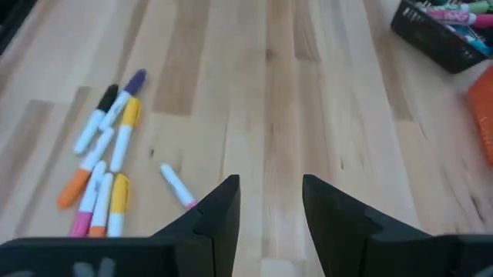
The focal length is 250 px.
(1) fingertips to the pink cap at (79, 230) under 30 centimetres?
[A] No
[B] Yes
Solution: [B]
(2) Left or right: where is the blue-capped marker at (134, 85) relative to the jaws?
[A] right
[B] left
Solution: [B]
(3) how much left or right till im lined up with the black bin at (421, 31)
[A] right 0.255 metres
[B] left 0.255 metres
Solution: [A]
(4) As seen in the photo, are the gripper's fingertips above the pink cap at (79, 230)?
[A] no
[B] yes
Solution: [B]
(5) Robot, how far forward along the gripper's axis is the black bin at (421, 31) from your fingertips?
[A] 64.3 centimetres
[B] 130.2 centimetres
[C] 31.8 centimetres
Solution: [C]
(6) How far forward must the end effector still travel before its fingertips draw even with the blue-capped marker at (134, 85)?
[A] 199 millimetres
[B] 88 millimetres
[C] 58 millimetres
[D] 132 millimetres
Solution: [A]
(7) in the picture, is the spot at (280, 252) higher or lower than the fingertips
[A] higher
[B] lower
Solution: [B]
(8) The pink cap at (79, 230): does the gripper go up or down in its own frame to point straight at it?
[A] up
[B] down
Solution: [B]
